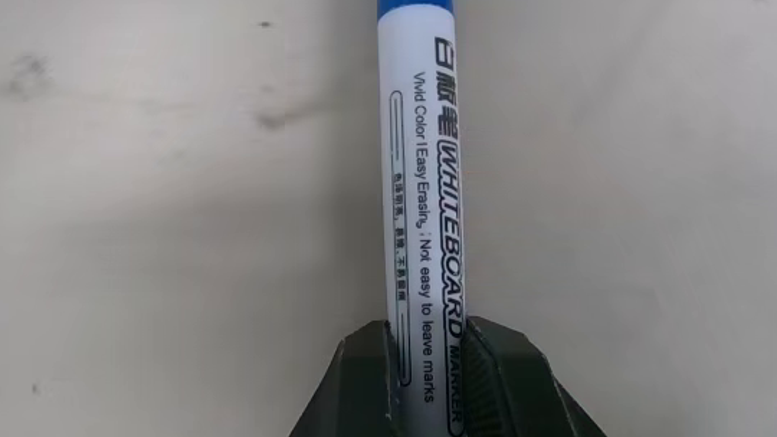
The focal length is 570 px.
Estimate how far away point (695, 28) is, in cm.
10.6
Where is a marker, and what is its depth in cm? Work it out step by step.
Position in the image: (420, 124)
Edge pixels: (386, 270), (462, 267)
Size in the image = sqrt((462 - 386)^2 + (270 - 267)^2) = 76 px
Real size ≈ 1.3 cm
Depth = focal length * real size / size in the image = 570 * 1.3 / 76 = 9.8 cm
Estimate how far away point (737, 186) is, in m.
0.105
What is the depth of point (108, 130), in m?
0.114
